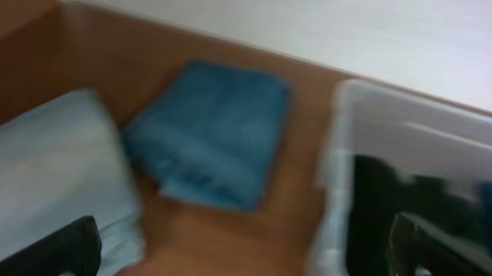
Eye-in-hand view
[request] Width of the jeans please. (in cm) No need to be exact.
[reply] 21
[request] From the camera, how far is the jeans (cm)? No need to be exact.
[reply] 40
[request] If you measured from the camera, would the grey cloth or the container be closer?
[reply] grey cloth
